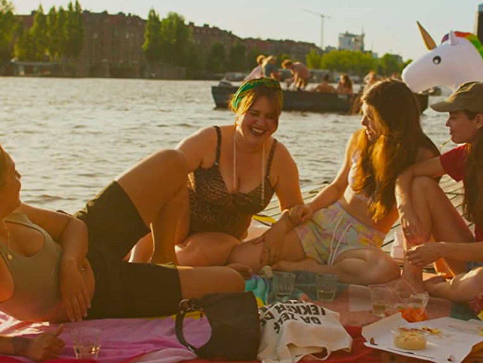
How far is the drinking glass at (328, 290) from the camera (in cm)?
377.5
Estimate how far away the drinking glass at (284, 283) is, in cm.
372.5
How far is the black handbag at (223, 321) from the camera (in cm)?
298.8
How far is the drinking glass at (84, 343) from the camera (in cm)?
283.6
